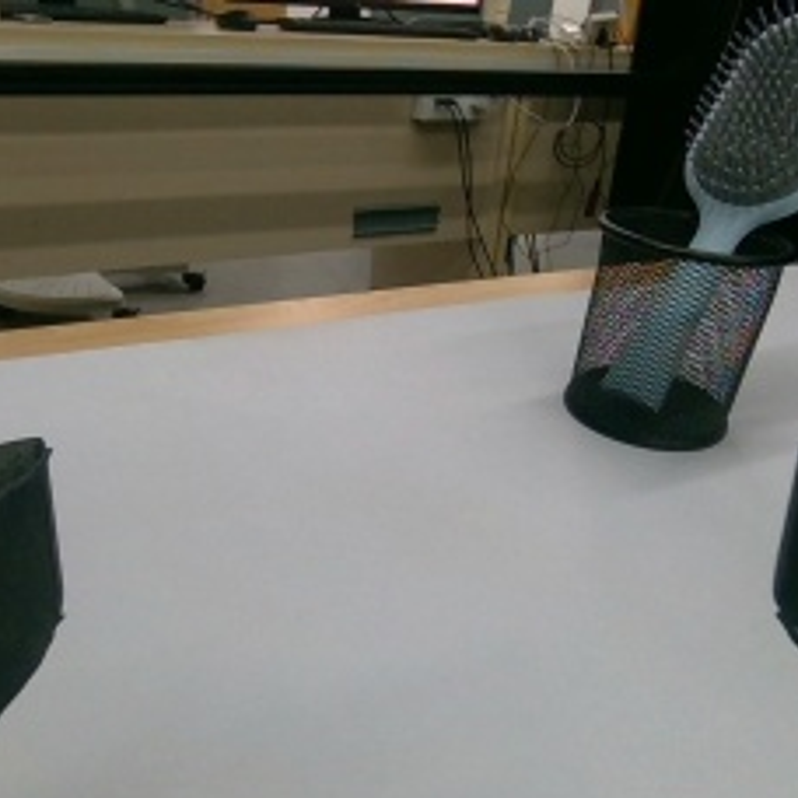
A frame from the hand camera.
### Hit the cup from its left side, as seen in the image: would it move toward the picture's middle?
No.

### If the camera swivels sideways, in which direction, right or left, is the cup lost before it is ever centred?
Left.

